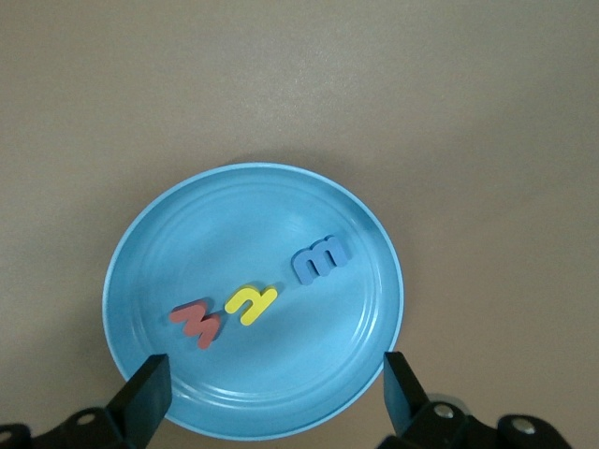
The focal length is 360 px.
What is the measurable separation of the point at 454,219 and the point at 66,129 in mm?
269

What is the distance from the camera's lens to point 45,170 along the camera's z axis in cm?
22.6

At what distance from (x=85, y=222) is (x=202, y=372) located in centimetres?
13.2

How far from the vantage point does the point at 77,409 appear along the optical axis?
0.261 meters

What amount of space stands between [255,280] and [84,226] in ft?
0.387

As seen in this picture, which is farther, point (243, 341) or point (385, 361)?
point (243, 341)

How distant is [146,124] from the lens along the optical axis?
0.748 feet

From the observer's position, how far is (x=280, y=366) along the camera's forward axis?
0.883 feet

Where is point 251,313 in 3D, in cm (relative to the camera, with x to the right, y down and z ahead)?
(-3.5, 6.1, 25.1)

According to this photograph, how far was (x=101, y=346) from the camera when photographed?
0.833ft

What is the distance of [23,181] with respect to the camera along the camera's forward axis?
0.739 feet

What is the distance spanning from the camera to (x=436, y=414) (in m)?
0.102

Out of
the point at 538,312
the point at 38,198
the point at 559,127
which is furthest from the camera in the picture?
the point at 538,312

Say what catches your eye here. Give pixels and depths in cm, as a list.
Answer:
- sky blue plate [244,225]: 24.6 cm
- blue letter [318,259]: 25.0 cm

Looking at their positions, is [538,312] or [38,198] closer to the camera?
[38,198]

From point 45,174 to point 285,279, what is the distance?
6.65 inches

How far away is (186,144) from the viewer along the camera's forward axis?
23.4 cm

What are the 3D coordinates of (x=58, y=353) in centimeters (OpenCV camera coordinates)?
(-17.0, 8.9, 25.1)
